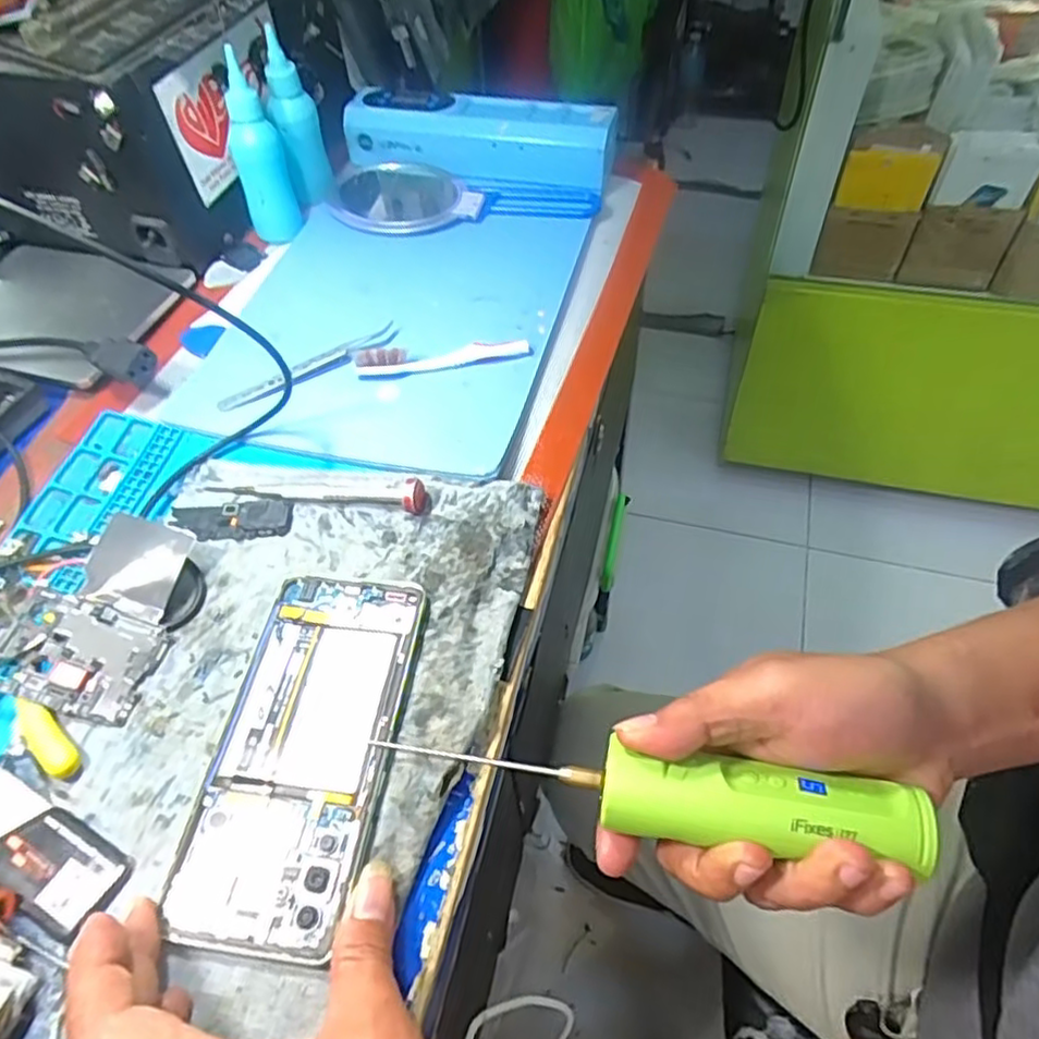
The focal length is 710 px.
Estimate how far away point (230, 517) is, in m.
0.37
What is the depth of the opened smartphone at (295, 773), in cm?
30.4
